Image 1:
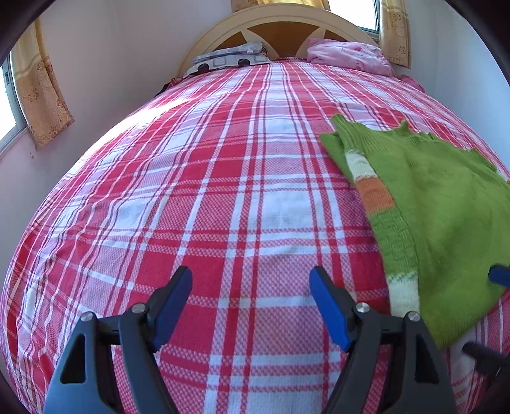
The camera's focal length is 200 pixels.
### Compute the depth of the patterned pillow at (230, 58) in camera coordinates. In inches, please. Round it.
Roughly 38 in.

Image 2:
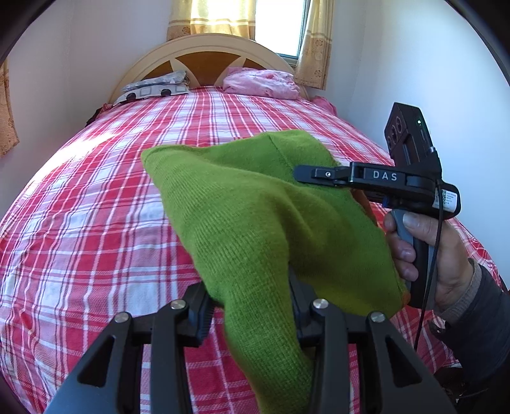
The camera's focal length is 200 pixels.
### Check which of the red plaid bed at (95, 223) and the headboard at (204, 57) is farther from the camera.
Probably the headboard.

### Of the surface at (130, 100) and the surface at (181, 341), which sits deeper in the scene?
The surface at (130, 100) is the farther one.

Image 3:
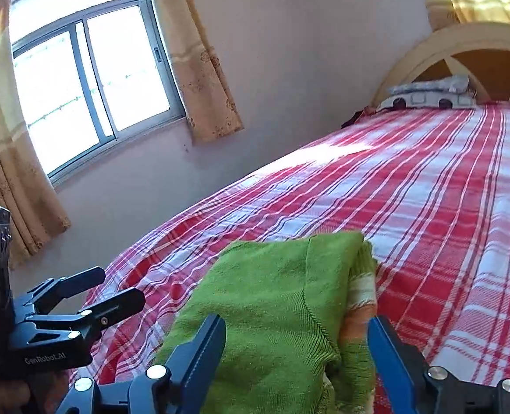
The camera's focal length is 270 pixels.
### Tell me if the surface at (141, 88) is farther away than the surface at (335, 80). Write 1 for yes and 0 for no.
0

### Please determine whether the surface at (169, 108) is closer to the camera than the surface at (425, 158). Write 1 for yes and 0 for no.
0

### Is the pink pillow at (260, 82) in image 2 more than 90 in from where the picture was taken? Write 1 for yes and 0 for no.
0

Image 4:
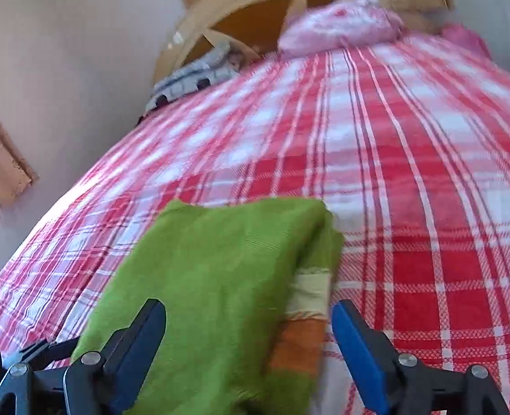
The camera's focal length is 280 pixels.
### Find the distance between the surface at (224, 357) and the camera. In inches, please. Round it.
It's 6 in away.

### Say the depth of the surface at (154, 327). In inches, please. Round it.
About 4 in from the camera.

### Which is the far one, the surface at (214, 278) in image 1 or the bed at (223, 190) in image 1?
My answer is the bed at (223, 190) in image 1.

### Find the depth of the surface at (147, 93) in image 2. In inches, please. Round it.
Roughly 42 in from the viewpoint.

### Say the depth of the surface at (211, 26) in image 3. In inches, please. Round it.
59 in or so.

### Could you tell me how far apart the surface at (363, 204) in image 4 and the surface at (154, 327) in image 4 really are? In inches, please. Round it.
Somewhere around 9 in.

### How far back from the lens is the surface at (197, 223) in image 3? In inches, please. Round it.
The surface at (197, 223) in image 3 sits about 25 in away.

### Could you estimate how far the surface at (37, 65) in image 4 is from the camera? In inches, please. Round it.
Estimated at 53 in.

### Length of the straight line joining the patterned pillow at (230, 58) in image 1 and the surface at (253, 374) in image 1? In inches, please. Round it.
They're about 57 in apart.

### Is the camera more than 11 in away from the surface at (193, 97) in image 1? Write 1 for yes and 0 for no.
1

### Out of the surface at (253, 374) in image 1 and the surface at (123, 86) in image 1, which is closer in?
That would be the surface at (253, 374) in image 1.

